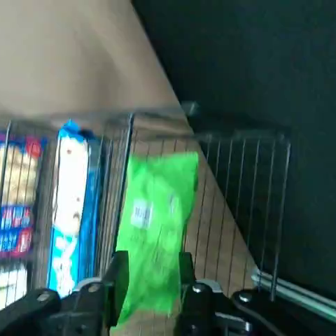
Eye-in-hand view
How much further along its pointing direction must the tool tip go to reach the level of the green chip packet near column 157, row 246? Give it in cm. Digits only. 2.3
